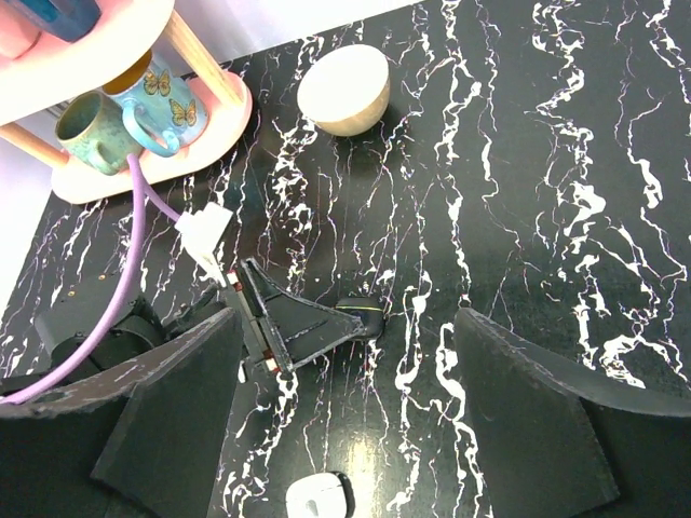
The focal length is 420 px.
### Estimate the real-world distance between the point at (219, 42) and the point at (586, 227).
about 61.3 cm

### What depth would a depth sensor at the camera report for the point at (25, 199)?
about 75.6 cm

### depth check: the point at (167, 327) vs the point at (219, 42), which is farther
the point at (219, 42)

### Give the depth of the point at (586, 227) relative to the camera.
about 39.2 cm

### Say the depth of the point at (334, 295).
about 46.5 cm

